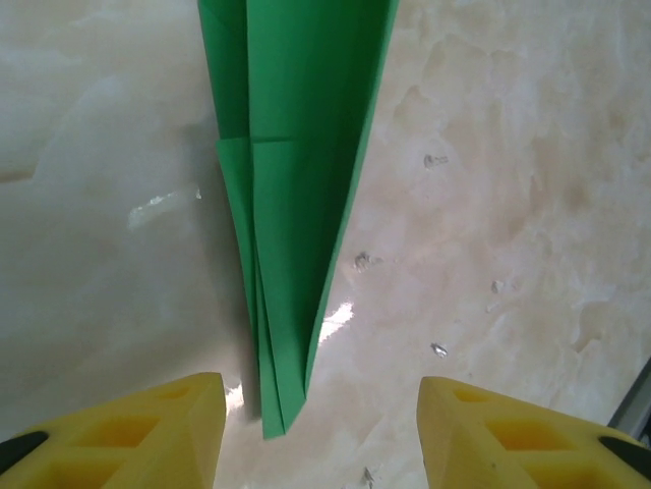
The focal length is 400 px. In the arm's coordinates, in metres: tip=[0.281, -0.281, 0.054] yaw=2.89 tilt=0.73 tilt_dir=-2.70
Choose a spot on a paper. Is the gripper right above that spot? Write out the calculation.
Paper: at (295, 65)
Going straight down, the gripper lands at: (256, 357)
Gap right in the picture ≈ 0.012 m
Gap up in the picture ≈ 0.091 m
Picture right, in the arm's axes = (cos(yaw), sin(yaw)) = (cos(2.89), sin(2.89)) = (-0.969, 0.249)
Picture up, in the arm's axes = (-sin(yaw), cos(yaw)) = (-0.249, -0.969)
Move = gap right · picture right + gap up · picture up = 0.012 · (-0.969, 0.249) + 0.091 · (-0.249, -0.969) = (-0.034, -0.085) m
Goal = tip + move = (0.281, -0.281) + (-0.034, -0.085) = (0.247, -0.366) m
Length of the move = √((-0.034)² + (-0.085)²) = 0.092 m
Lined up (within 0.02 m)? 0.092 ≥ 0.02, so no
